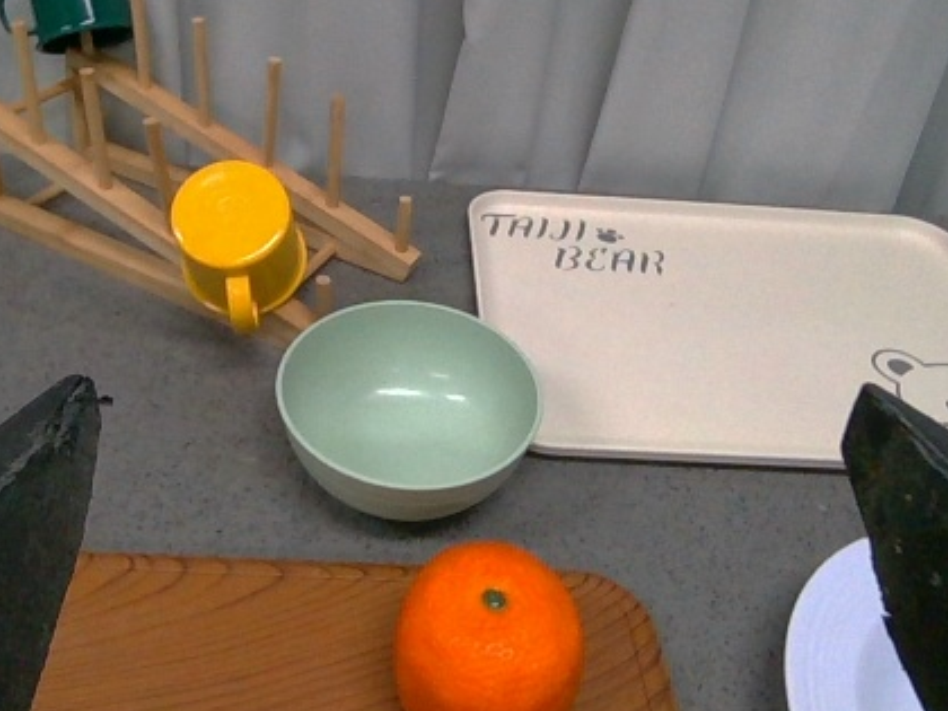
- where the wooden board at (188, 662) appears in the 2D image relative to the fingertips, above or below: Below.
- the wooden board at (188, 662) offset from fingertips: 90 mm to the left / 273 mm down / 160 mm forward.
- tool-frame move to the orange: 29 mm to the right / 215 mm down / 133 mm forward.
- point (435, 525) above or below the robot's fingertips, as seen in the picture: Below.
